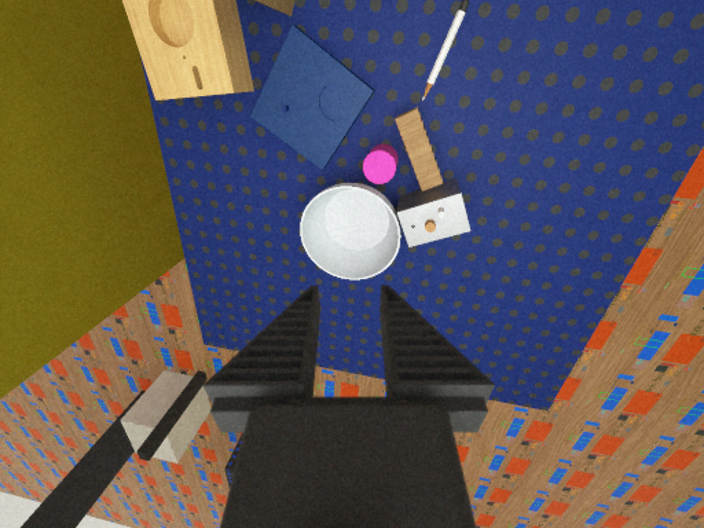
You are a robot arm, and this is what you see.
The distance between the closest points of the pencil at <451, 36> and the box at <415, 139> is 0.8 centimeters.
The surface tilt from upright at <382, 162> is 89 degrees.
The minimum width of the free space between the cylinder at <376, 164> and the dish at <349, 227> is 0.9 centimeters.
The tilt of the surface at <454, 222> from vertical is 90 degrees.
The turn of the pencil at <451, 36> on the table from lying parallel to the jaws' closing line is 69 degrees.
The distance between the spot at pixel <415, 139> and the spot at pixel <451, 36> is 11.1 centimeters.
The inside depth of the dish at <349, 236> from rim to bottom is 5.7 centimeters.
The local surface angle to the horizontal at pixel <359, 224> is 0 degrees.
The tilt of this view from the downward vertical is 31 degrees.
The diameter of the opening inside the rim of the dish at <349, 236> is 13.4 centimeters.
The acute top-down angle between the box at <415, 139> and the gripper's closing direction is 65 degrees.
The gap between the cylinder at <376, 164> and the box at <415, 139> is 1.6 centimeters.
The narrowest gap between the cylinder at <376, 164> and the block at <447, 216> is 3.5 centimeters.
